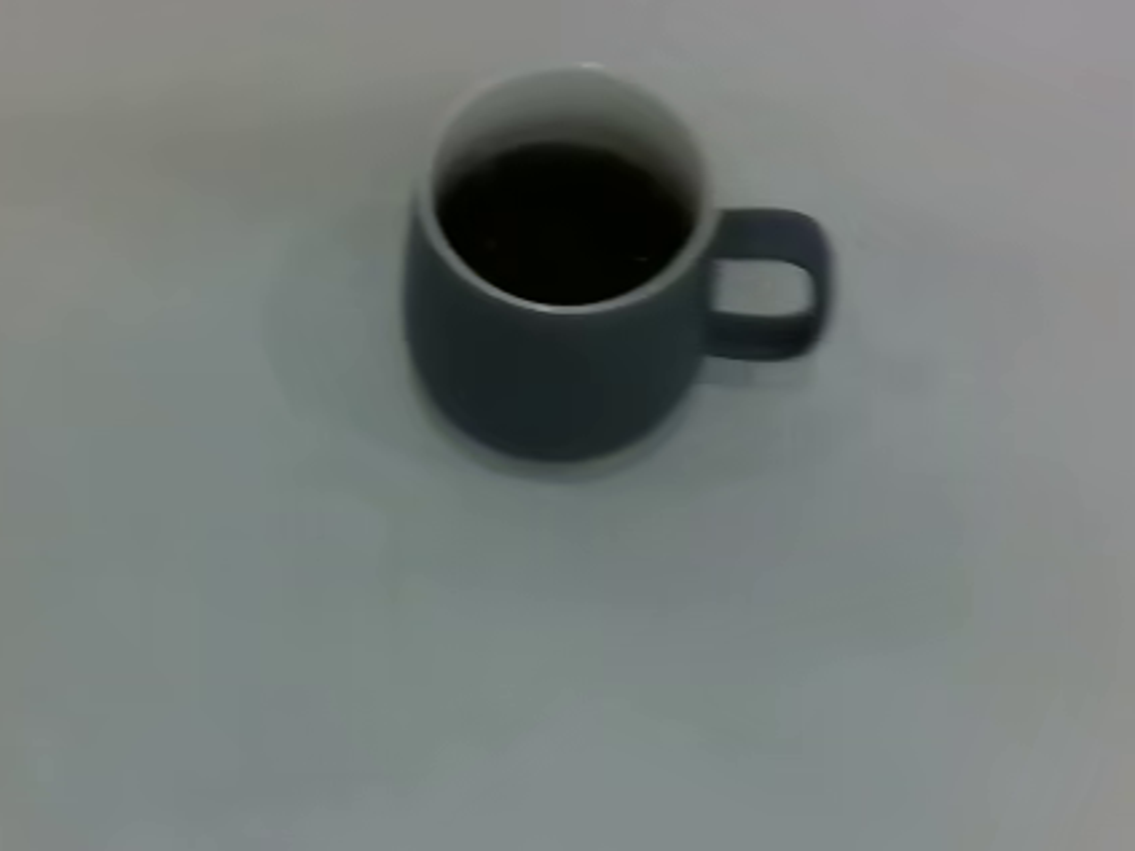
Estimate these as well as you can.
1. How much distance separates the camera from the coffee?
19.5 in
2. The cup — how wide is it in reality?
3.9 in
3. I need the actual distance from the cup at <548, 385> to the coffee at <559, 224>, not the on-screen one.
2.4 in
